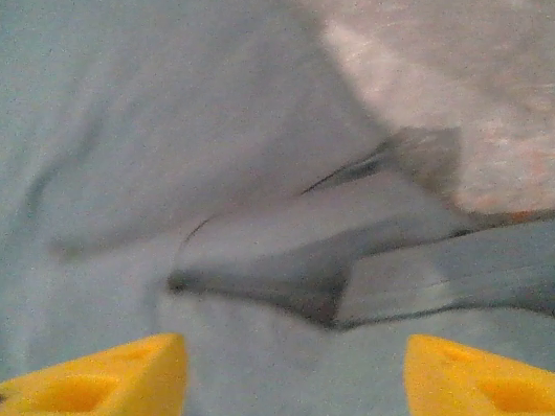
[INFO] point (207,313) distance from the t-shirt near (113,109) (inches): 4
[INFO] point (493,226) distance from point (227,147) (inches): 4
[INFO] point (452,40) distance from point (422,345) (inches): 4
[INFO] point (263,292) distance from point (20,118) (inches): 6
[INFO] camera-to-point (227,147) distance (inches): 7
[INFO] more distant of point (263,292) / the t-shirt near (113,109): t-shirt near (113,109)
